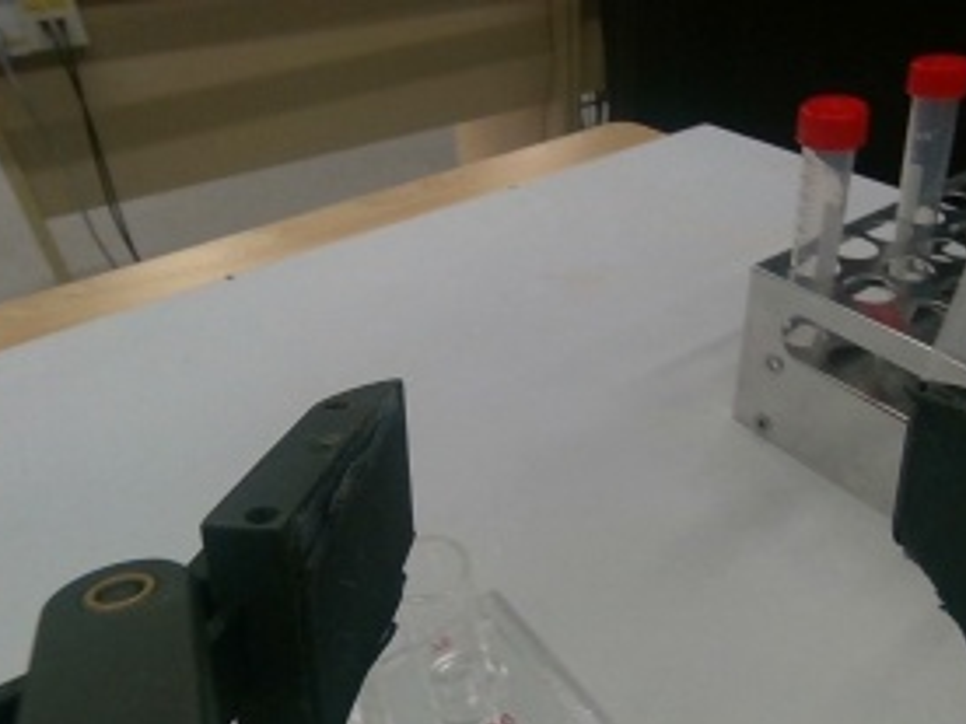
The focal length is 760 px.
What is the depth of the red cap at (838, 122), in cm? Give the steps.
Real size ≈ 2.0 cm
Endpoints: (799, 122), (866, 122)
Size in pixels = 866 - 799 = 67 px
Distance = focal length · real size / size in pixels = 760 · 2.0 / 67 = 22.7 cm
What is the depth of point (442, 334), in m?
0.389
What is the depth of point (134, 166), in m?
1.406
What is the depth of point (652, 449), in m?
0.315
